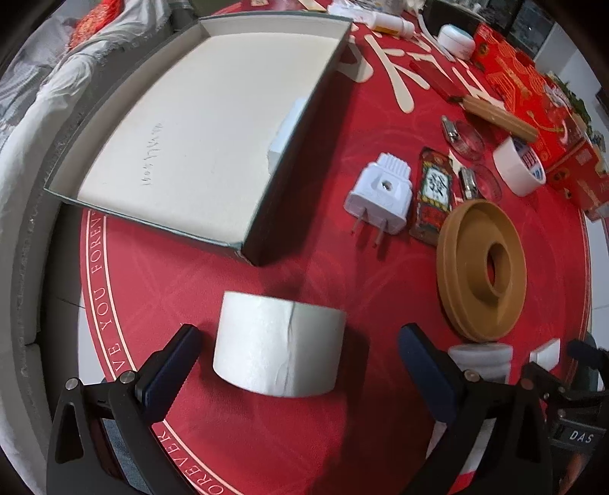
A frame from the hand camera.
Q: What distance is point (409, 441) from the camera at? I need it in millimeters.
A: About 93 mm.
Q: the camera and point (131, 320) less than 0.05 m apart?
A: No.
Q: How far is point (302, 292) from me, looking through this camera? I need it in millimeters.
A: Somewhere near 115 mm.
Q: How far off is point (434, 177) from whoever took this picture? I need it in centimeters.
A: Roughly 11.9 cm from the viewpoint.
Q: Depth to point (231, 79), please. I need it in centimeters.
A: 15.2 cm or so.
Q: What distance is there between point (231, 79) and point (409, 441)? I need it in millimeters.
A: Around 295 mm.
